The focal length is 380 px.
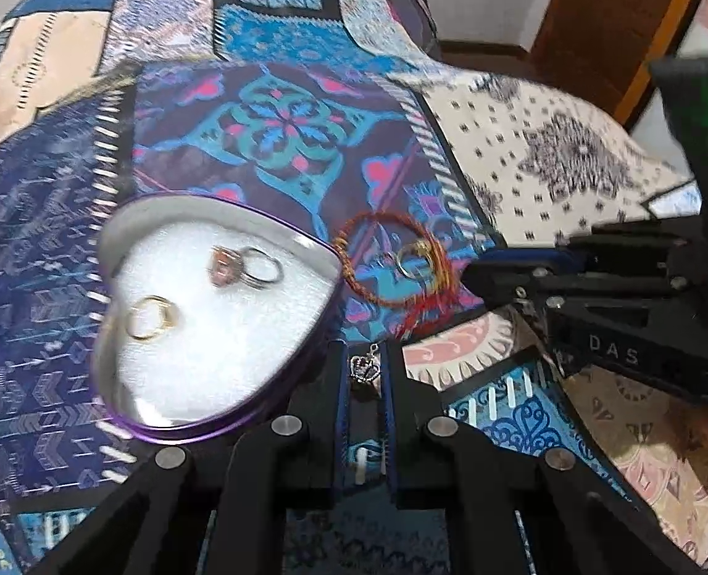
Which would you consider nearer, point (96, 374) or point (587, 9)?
point (96, 374)

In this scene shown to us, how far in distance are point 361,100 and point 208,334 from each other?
0.633ft

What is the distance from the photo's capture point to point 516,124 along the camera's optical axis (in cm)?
27.1

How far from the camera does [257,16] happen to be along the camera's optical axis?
469mm

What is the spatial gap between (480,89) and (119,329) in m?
0.358

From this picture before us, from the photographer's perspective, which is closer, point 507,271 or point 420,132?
point 507,271

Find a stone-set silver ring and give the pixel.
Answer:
(245, 268)

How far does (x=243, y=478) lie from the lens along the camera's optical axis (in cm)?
6.5

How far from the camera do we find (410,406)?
0.299 ft

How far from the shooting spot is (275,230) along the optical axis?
0.154m

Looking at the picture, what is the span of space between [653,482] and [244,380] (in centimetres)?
18.7

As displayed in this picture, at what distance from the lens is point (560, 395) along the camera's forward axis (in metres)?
0.153

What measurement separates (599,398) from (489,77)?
317 millimetres

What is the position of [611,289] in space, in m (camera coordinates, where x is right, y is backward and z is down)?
(0.095, -0.117, 0.003)

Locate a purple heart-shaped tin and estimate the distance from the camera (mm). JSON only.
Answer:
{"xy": [221, 337], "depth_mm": 126}

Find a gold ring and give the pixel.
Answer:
(151, 317)

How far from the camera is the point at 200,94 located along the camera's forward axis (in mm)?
205

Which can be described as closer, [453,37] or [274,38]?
[274,38]

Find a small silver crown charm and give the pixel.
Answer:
[364, 368]

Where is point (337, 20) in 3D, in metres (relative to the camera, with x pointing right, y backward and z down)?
(-0.032, -0.532, -0.453)

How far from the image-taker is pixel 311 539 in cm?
10.6
